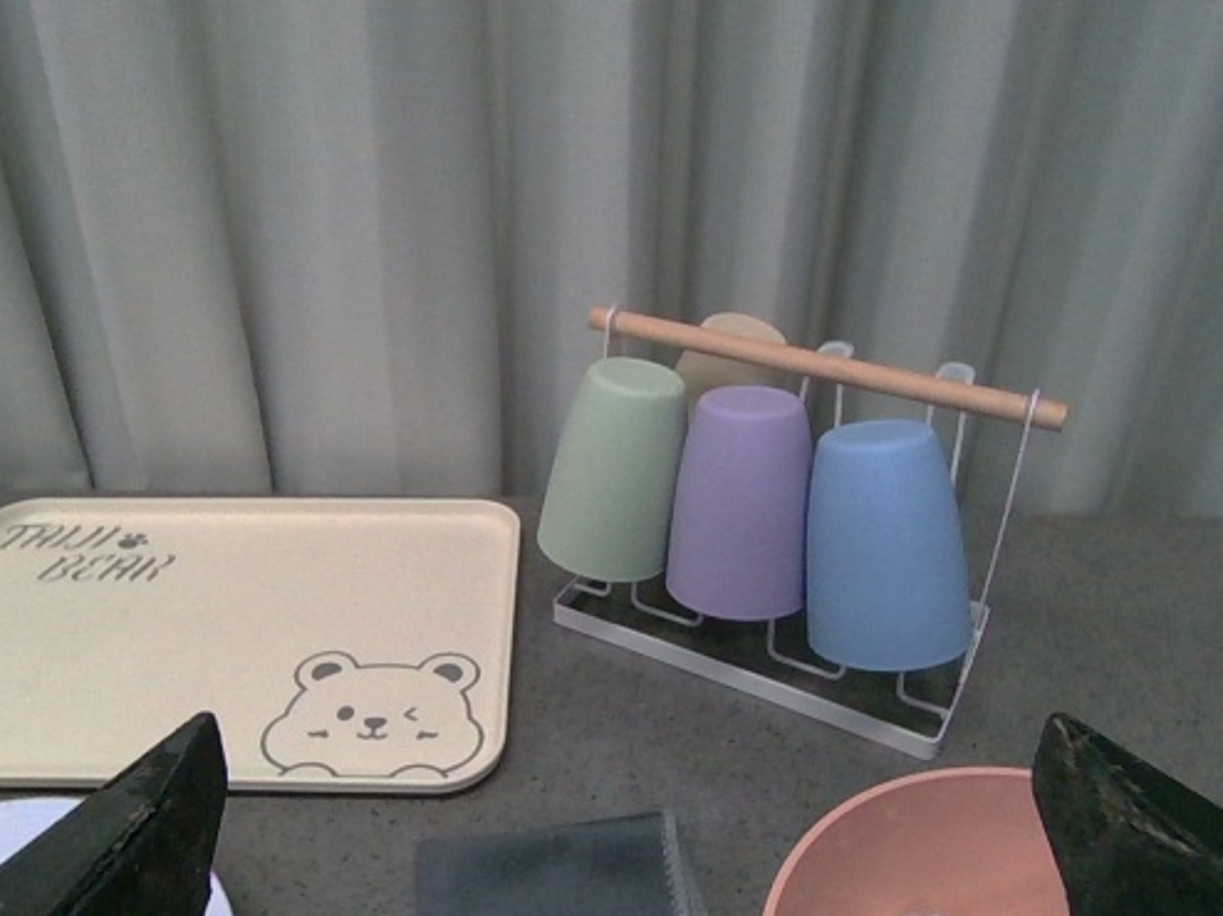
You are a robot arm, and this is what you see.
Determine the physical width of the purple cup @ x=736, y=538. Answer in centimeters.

7cm

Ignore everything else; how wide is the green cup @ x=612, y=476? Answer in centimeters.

7cm

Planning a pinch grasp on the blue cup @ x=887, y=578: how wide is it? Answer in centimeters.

7cm

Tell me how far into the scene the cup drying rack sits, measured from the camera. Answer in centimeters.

52cm

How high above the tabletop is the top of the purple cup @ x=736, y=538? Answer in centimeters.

17cm

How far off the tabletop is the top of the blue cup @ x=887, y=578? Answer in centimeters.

17cm

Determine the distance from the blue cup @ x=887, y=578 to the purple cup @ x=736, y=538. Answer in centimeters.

8cm

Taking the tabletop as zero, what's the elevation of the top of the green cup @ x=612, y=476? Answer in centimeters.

17cm

